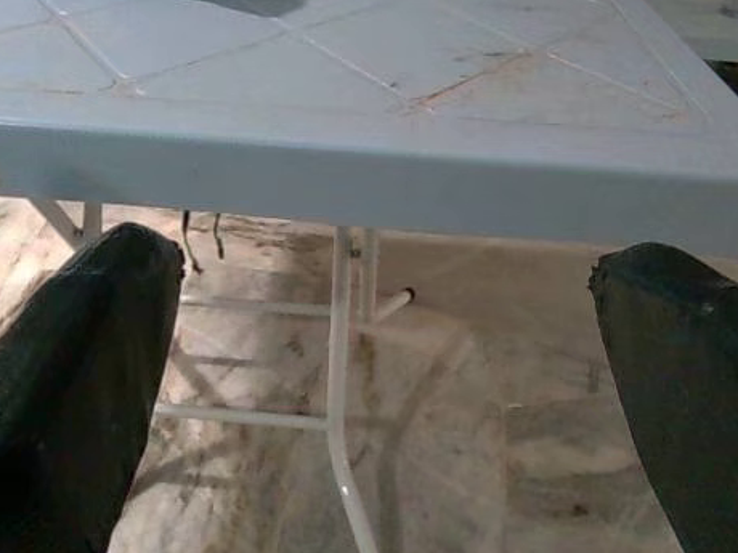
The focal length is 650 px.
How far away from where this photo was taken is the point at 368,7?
1.296 feet

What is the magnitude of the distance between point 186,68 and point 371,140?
0.112 metres

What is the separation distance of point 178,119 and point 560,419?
921 millimetres

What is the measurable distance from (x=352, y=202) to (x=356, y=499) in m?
0.654

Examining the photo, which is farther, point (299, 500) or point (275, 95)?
point (299, 500)

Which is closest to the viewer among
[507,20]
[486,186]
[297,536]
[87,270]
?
[87,270]

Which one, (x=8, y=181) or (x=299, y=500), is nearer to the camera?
(x=8, y=181)

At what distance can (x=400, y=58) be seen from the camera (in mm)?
334

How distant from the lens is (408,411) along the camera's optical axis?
3.454ft

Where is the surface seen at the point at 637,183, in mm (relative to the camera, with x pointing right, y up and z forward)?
(108, 38, 268)

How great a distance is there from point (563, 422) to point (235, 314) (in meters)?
0.592

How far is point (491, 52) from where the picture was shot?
1.131 ft

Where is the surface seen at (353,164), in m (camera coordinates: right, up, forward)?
(-0.007, 0.047, 0.270)

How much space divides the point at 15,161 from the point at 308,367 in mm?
862

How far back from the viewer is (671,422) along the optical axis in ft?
0.274

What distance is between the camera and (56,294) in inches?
2.73

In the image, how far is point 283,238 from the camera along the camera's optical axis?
1.381m

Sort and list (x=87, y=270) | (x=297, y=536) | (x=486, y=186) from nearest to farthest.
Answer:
(x=87, y=270) < (x=486, y=186) < (x=297, y=536)

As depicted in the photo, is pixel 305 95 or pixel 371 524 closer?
pixel 305 95

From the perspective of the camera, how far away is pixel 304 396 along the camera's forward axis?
1.063 m

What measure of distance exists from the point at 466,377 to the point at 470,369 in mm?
20

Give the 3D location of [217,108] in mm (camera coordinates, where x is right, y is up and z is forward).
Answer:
(-67, 74, 279)

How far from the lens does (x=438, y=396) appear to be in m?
1.078
